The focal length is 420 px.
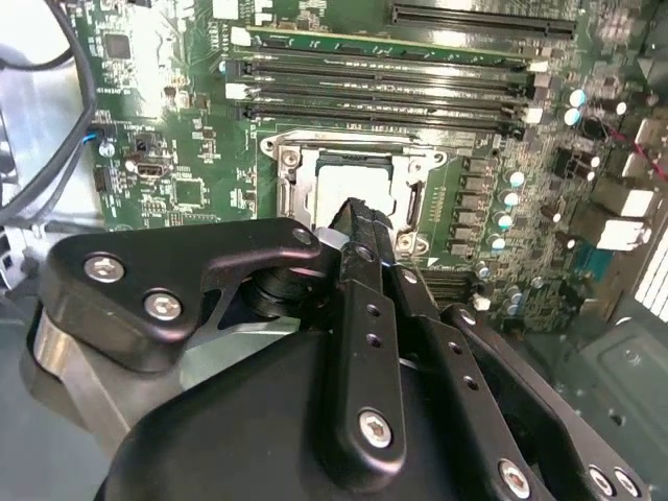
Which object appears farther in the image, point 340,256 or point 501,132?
point 501,132

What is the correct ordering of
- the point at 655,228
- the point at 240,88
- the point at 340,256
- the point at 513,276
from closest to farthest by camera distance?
the point at 340,256, the point at 240,88, the point at 655,228, the point at 513,276

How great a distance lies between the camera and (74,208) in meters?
0.252

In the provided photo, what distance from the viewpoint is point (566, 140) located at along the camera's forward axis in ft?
0.750

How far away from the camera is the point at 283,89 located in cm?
20.9

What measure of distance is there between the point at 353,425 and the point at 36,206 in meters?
0.269

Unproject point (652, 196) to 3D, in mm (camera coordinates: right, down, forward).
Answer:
(169, -27, 216)

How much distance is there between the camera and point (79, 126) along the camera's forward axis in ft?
0.632

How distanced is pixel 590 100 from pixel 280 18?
0.168 m

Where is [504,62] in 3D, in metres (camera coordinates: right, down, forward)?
(0.081, -0.087, 0.192)

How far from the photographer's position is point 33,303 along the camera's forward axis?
265 millimetres

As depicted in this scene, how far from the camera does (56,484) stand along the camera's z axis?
0.565 feet

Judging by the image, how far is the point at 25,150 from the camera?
23.5cm

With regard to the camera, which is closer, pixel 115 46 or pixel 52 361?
pixel 52 361

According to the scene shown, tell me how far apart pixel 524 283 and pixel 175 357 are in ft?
0.829

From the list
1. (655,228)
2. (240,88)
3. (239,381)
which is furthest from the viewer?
(655,228)

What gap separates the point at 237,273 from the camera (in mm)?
93

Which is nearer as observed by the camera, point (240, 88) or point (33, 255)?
point (240, 88)

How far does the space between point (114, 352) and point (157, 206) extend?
189 millimetres

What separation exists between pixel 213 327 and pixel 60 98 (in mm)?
201

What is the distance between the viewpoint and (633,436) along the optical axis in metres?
0.196

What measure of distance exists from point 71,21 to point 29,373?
0.187 metres

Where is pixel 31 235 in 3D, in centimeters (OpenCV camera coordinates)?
(-19.1, -0.8, 26.1)
